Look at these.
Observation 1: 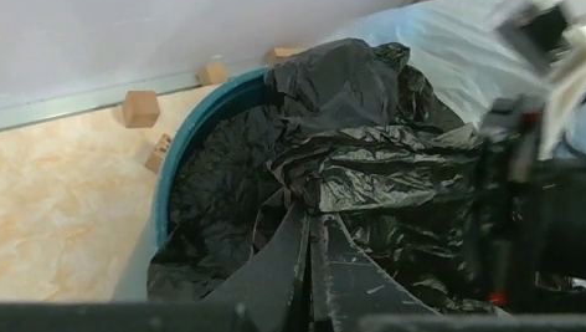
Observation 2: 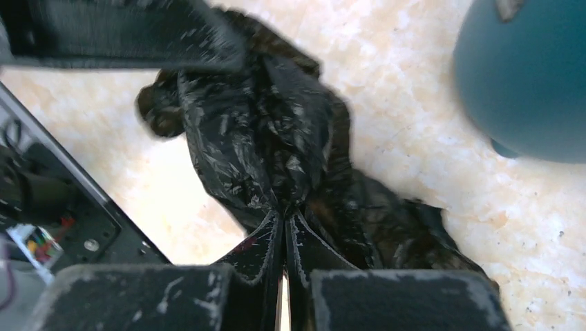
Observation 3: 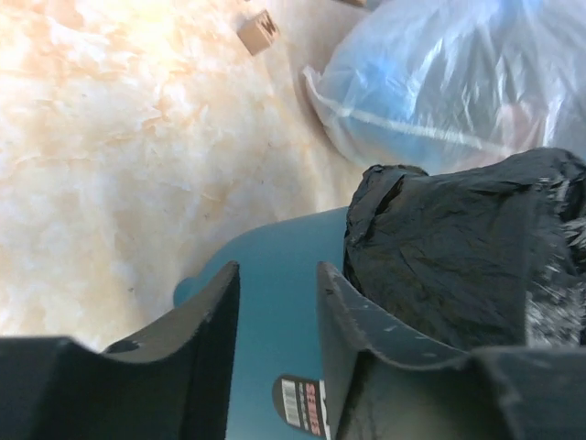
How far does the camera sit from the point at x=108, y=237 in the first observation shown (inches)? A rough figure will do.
21 in
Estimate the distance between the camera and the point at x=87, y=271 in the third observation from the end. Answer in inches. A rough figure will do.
20 in
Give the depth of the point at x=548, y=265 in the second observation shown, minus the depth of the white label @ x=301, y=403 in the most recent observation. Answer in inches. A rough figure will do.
4 in
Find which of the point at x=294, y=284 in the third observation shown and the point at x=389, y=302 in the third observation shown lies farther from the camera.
the point at x=294, y=284 in the third observation shown
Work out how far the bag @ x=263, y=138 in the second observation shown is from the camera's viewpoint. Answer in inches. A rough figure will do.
5 in
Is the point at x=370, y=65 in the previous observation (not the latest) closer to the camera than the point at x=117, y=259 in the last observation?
no
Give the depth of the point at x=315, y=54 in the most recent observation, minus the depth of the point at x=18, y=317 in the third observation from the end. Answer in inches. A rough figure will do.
20 in
